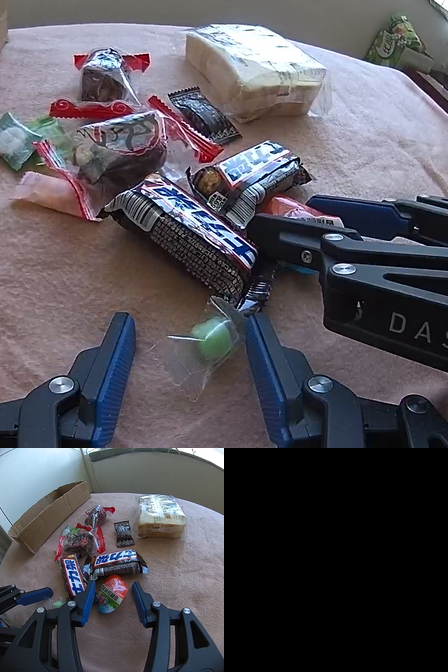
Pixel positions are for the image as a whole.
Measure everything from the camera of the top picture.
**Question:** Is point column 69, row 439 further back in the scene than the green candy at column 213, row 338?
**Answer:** No.

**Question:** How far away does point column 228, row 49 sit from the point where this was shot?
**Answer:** 22.1 cm.

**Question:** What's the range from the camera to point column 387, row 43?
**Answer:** 80.2 cm.

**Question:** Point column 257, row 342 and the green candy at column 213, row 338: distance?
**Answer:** 2.1 cm.

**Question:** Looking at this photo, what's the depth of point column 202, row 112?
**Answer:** 20.5 cm.

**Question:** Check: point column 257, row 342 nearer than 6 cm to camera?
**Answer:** No.

